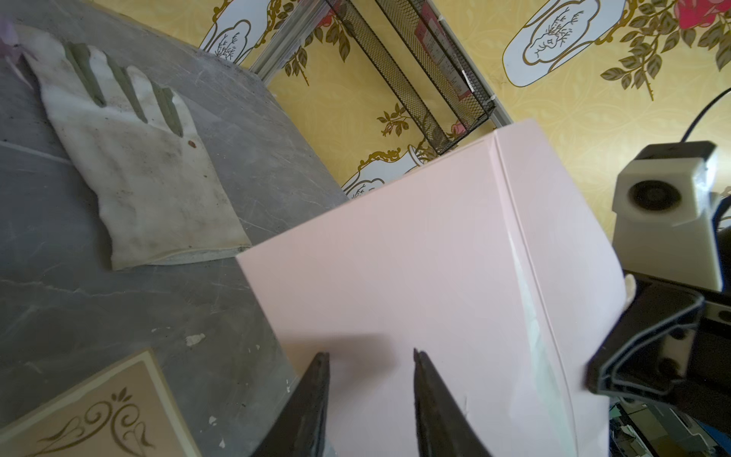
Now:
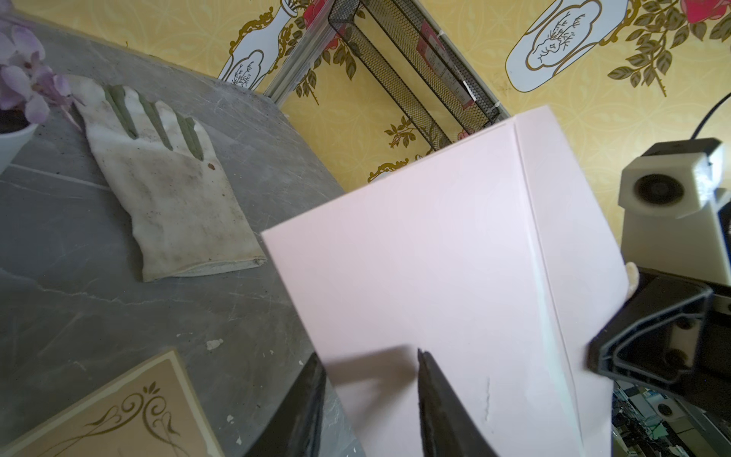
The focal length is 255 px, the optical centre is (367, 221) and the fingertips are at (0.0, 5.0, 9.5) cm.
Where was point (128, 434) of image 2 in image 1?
[93, 449]
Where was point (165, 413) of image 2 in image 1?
[138, 424]
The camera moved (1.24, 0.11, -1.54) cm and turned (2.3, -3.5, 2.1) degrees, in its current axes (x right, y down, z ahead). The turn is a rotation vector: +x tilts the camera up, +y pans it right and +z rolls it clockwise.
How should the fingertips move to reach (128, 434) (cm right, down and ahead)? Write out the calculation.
Same point in image 1: (93, 449)
Lens distortion: small
With the camera's turn undone = (93, 449) rotated by (-2.3, 3.5, -2.1) degrees = (124, 463)
Parallax in y = 463 − 434 = 29 px
Pixels from centre = 463 − 221 = 242 px
Depth = (focal length × move down − pixels from centre × move ahead) / parallax = (255 × 0.11 − 242 × (-1.54)) / 29 = (28.05 − (-372.68)) / 29 = 400.73 / 29 = 13.8 cm
Right of the camera ≈ -12.9 cm
Down from the camera ≈ 10.8 cm
Offset = (right, down, depth) − fingertips = (-12.9, 10.8, 13.8) − (0.0, 5.0, 9.5) = (-12.9, 5.8, 4.3) cm
If I closed now, would that point be between the fingertips? no
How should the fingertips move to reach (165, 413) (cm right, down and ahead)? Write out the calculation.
Same point in image 1: (138, 424)
Lens distortion: small
With the camera's turn undone = (138, 424) rotated by (-2.3, 3.5, -2.1) degrees = (165, 438)
Parallax in y = 438 − 413 = 25 px
Pixels from centre = 438 − 221 = 217 px
Depth = (focal length × move down − pixels from centre × move ahead) / parallax = (255 × 0.11 − 217 × (-1.54)) / 25 = (28.05 − (-334.18)) / 25 = 362.23 / 25 = 14.5 cm
Right of the camera ≈ -11.5 cm
Down from the camera ≈ 10.3 cm
Offset = (right, down, depth) − fingertips = (-11.5, 10.3, 14.5) − (0.0, 5.0, 9.5) = (-11.5, 5.3, 5.0) cm
If I closed now, would that point be between the fingertips? no
